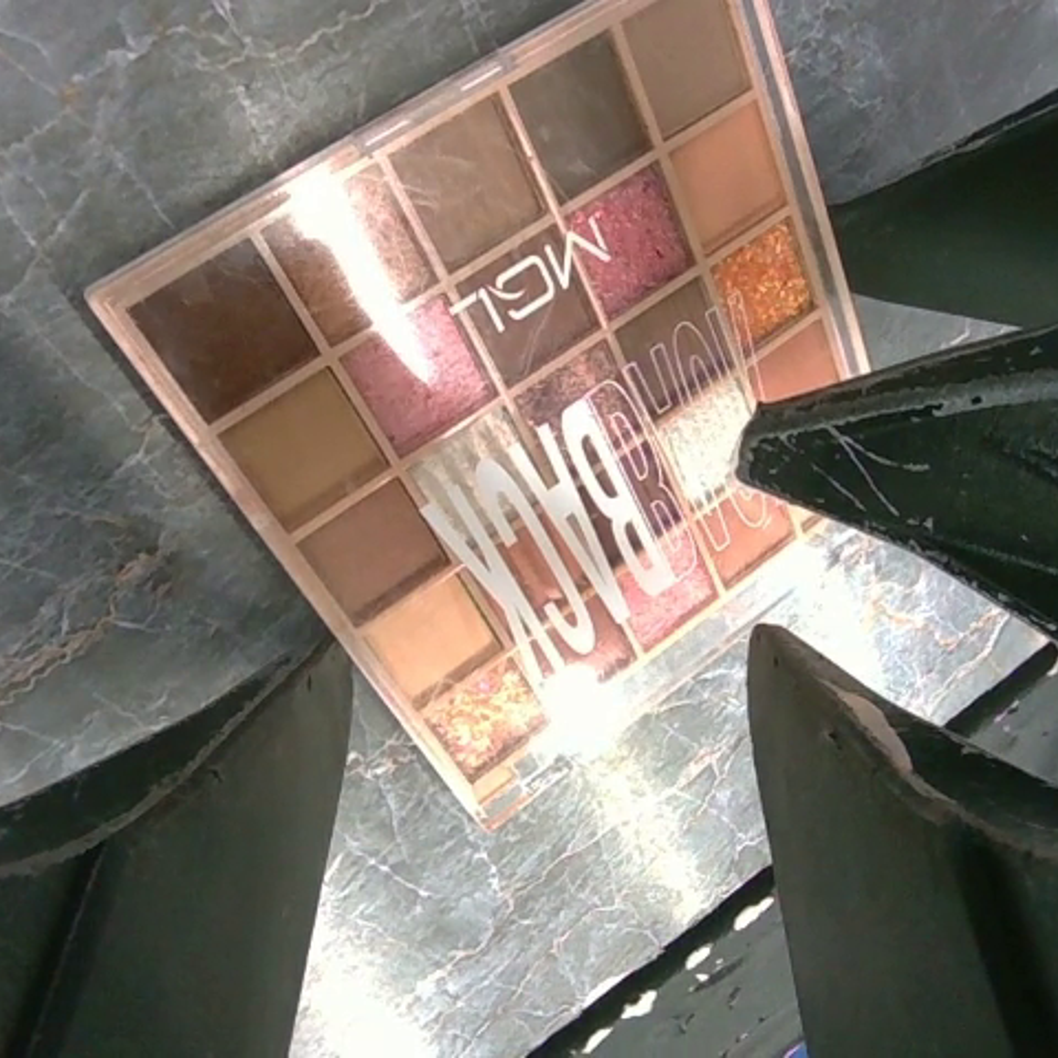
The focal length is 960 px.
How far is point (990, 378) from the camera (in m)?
0.109
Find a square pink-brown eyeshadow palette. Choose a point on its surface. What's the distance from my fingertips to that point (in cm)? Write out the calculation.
Where the fingertips would meet: pixel (544, 651), depth ≈ 14.9 cm
Square pink-brown eyeshadow palette: pixel (461, 342), depth ≈ 14.1 cm
Forward = object depth - fingertip depth = 14.1 - 14.9 = -0.8 cm
Right of the fingertips ≈ -1.2 cm
Down from the fingertips ≈ -4.7 cm
Straight-line distance = √(forward² + right² + down²) = √((-0.8)² + (-1.2)² + (-4.7)²) = 4.9 cm
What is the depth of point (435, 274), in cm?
13.7
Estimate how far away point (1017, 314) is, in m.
0.159
